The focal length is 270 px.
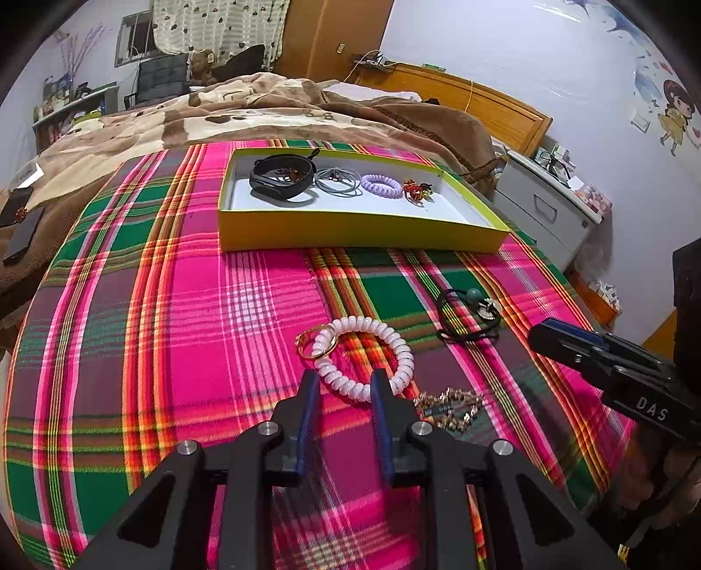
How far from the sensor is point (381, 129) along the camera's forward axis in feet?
2.744

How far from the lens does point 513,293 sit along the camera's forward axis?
9.08 inches

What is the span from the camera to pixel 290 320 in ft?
0.509

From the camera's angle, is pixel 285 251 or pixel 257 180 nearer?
pixel 285 251

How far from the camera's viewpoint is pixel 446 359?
0.161 metres

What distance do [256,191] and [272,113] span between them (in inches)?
32.18

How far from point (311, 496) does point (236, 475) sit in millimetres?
56

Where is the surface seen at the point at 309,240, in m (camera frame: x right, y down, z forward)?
(-0.028, -0.049, 0.194)

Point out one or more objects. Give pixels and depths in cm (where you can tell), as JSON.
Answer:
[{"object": "white spiral hair tie", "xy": [397, 346]}, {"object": "black band", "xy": [281, 177]}, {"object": "gold ring", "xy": [316, 343]}, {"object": "yellow tray", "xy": [359, 233], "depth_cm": 20.1}, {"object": "purple spiral tie", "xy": [382, 184]}, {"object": "gold chain", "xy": [451, 407]}]

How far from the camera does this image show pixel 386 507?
97 millimetres

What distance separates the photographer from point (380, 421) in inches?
3.49

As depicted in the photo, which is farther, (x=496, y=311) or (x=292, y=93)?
(x=292, y=93)

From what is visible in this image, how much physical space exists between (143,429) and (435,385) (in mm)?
160

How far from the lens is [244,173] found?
26.3 cm

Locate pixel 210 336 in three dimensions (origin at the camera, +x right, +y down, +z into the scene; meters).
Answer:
(-0.076, 0.016, 0.135)

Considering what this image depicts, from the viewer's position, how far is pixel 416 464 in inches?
2.64

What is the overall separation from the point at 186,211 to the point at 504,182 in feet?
3.234

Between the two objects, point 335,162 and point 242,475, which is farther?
point 335,162
